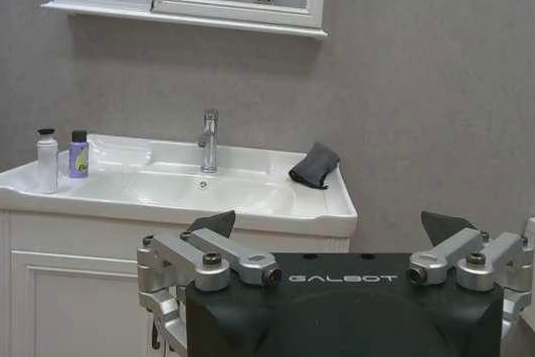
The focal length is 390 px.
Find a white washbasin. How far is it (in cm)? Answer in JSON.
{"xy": [141, 178], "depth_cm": 113.3}
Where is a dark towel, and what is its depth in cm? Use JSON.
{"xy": [320, 161], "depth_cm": 120.6}
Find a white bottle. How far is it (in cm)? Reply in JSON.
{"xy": [47, 145], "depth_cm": 87.0}
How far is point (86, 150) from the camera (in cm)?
102.9
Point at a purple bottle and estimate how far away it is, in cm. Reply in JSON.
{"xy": [78, 148], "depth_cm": 100.2}
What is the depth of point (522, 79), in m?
1.276
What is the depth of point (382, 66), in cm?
125.9
